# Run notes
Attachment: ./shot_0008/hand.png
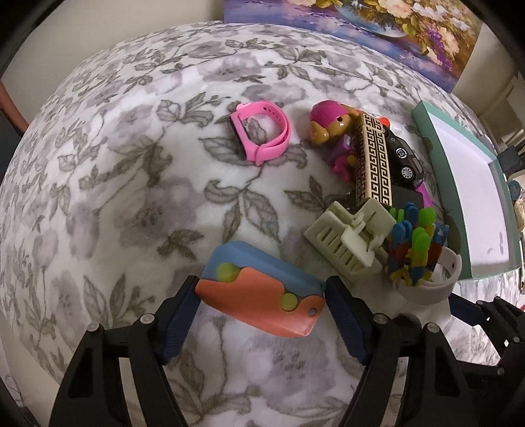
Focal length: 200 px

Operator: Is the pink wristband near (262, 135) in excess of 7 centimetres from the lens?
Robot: yes
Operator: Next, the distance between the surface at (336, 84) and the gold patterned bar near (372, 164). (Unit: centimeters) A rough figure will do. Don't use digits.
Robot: sixteen centimetres
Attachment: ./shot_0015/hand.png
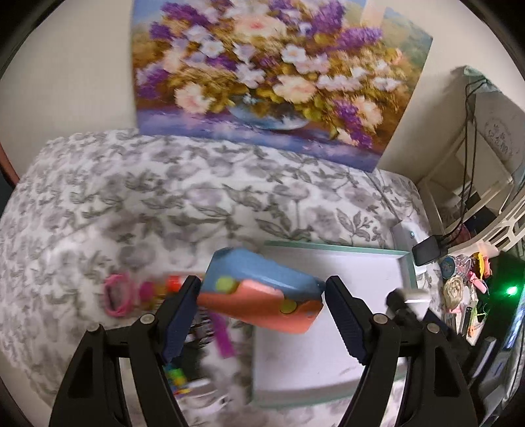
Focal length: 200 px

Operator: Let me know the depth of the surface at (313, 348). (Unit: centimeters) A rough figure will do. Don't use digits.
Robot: twenty-four centimetres
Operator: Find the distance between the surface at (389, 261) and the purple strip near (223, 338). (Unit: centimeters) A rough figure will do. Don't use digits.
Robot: thirty-two centimetres
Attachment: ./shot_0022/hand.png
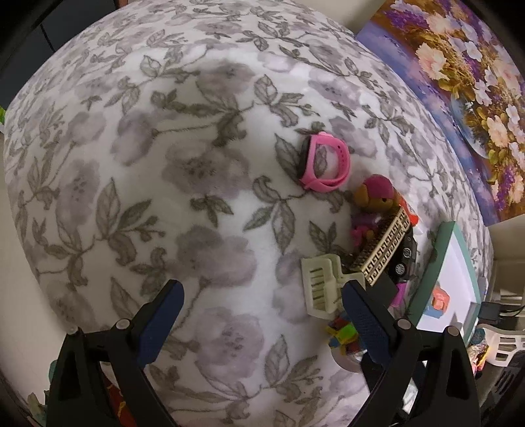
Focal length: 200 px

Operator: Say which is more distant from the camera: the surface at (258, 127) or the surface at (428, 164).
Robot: the surface at (428, 164)
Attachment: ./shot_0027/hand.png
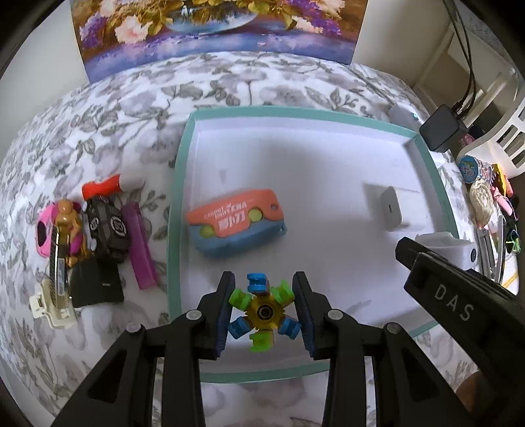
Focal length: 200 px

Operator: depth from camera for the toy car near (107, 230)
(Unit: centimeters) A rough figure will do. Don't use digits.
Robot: thirteen centimetres
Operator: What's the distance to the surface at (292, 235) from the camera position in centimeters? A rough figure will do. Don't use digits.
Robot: seventeen centimetres
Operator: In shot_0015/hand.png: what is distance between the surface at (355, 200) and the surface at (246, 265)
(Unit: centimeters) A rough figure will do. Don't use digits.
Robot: thirty-six centimetres
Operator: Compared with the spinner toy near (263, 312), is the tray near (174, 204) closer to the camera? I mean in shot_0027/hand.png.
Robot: no
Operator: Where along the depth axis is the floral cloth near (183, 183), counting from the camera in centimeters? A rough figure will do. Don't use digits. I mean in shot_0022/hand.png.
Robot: sixteen centimetres
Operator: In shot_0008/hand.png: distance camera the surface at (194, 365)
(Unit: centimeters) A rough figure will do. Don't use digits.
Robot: eleven centimetres
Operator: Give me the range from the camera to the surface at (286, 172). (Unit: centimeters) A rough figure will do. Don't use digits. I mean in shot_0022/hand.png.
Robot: eighteen centimetres
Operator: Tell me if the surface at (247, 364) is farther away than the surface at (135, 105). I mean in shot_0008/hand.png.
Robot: no
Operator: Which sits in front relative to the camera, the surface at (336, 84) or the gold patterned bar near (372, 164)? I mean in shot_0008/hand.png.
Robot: the gold patterned bar near (372, 164)
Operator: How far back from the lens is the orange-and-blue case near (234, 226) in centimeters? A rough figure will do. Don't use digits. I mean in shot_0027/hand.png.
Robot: fourteen centimetres
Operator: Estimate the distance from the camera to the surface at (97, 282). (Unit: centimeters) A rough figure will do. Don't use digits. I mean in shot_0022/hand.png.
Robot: thirteen centimetres
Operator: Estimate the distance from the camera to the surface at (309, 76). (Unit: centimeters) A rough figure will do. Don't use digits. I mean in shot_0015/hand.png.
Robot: twenty-nine centimetres
